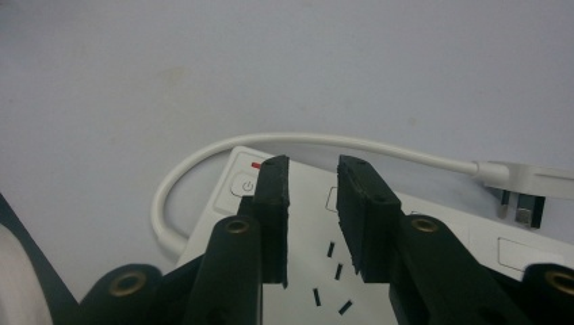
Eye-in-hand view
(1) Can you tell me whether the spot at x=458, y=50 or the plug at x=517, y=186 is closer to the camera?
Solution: Closer: the plug at x=517, y=186
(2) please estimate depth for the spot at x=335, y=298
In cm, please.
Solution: 13.9 cm.
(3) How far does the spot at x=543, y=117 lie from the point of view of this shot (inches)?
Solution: Roughly 8.5 in.
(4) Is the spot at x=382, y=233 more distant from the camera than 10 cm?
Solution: no
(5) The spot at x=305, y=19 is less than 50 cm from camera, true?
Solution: yes
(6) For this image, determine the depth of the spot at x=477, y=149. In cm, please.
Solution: 20.3 cm from the camera.
